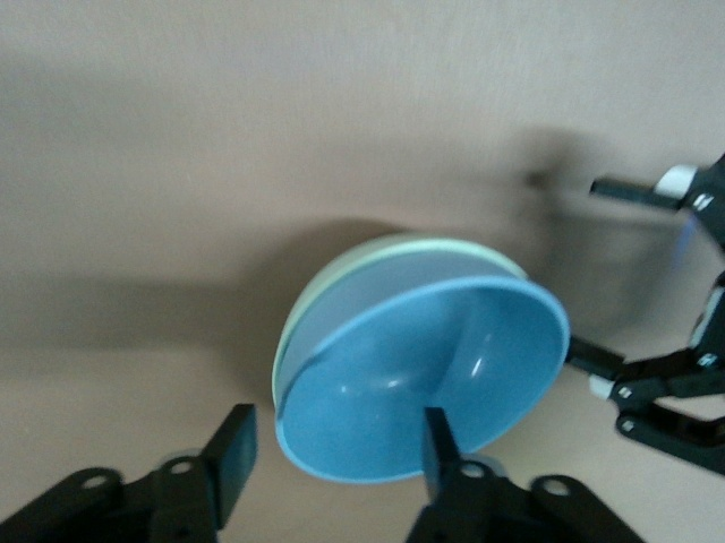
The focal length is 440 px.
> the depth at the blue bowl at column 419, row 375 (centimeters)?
25.1 centimeters
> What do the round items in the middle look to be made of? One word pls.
Plastic
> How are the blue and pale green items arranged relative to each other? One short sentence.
The blue bowl is nested inside the pale green one.
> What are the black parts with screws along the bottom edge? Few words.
robot gripper fingers
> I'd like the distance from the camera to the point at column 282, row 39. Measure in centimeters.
18.4 centimeters
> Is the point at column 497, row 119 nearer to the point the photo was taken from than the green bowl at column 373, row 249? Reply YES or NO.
NO
